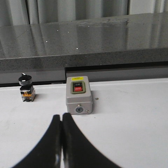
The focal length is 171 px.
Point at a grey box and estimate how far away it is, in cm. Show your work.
Position in the image: (78, 95)
Endpoints: (66, 95), (91, 94)
Size in the image = sqrt((91 - 66)**2 + (95 - 94)**2) = 25 px
Actual size ~ 5.7 cm
Depth = focal length * actual size / size in the image = 171 * 5.7 / 25 = 39.0 cm
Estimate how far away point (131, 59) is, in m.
0.467
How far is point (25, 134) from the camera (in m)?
0.356
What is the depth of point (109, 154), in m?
0.292
